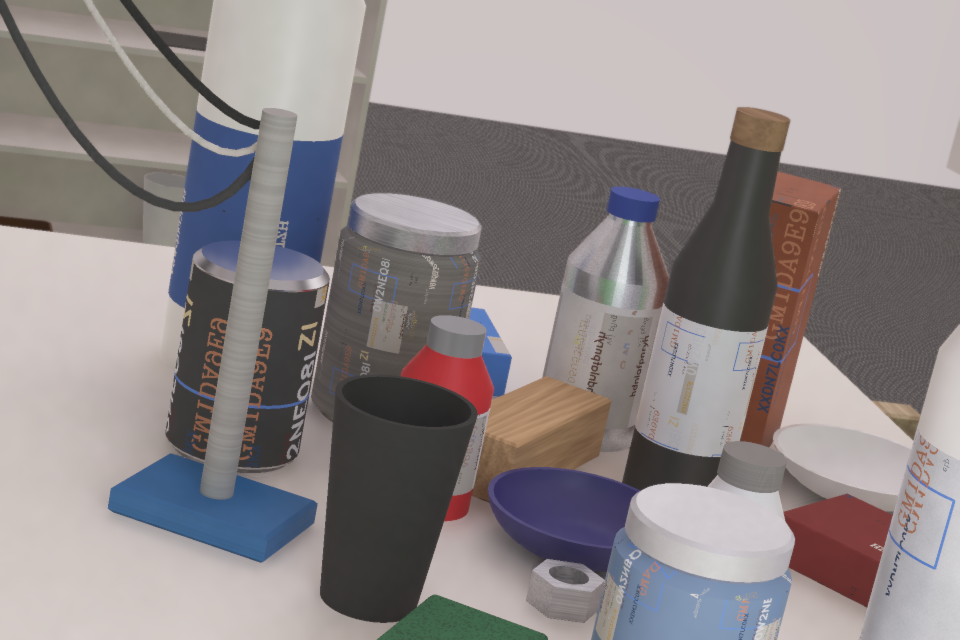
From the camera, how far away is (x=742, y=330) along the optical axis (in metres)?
1.106

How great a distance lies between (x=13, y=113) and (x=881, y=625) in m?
2.128

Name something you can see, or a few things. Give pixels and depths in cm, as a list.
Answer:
- cup (389,491): 91.3 cm

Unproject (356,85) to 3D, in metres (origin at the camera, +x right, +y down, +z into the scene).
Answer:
(-0.172, -0.327, 2.801)

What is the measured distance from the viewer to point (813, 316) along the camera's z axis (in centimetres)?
438.4

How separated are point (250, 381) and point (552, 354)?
279mm

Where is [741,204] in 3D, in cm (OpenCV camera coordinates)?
(14.3, -6.3, 109.7)

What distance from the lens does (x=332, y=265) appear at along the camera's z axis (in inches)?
111.82

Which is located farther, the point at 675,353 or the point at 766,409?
the point at 766,409

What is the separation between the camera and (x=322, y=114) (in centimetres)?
116.3

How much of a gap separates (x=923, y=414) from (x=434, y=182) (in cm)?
403.3

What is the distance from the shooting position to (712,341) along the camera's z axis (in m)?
1.105

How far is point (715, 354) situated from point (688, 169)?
4.551 metres

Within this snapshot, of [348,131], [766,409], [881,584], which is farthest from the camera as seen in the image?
[348,131]

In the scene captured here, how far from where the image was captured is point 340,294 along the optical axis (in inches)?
45.50

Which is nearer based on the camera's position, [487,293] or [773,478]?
[773,478]

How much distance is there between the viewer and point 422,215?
1160mm

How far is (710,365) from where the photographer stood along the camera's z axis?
1.109m
